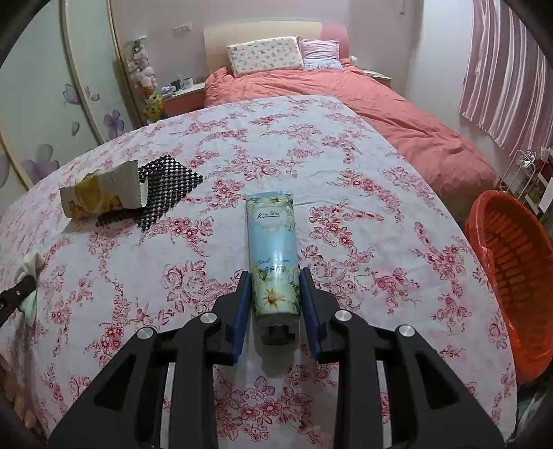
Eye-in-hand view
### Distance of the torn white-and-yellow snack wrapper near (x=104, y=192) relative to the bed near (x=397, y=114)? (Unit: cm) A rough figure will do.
129 cm.

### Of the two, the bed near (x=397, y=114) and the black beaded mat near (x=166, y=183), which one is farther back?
The bed.

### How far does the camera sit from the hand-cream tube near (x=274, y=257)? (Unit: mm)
118 mm.

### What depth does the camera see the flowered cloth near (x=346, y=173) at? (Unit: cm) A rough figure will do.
19 cm.

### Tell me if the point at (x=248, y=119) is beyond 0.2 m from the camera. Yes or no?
Yes.

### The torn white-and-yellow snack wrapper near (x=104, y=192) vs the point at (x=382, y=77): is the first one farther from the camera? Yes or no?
No.

